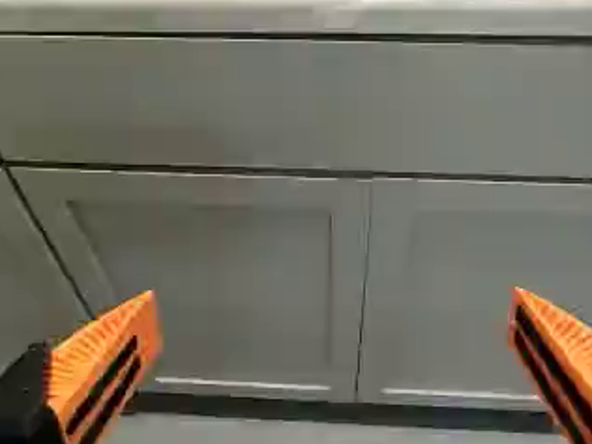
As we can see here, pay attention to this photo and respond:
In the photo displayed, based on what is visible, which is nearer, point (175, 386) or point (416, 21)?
point (416, 21)

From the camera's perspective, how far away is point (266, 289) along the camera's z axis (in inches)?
26.79

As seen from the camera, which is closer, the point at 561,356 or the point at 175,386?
the point at 561,356

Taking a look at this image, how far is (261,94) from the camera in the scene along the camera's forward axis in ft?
1.572

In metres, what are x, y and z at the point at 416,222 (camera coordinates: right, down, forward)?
(0.157, 0.001, 0.573)

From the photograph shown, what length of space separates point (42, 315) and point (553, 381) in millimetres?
808

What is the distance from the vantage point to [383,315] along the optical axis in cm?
71.4

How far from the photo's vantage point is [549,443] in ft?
2.932

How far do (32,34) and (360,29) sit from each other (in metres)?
0.334

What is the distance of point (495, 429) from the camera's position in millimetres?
920

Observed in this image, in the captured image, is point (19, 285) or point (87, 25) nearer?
point (87, 25)

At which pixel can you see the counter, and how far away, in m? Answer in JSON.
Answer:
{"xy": [332, 14], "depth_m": 0.418}

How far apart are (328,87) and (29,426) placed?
41.0 centimetres

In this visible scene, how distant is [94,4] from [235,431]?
2.718 feet

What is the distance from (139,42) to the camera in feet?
1.508

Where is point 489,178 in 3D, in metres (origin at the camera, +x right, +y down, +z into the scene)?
(0.232, -0.051, 0.519)

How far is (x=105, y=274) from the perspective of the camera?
0.692 m

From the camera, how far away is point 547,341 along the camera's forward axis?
5.67 inches
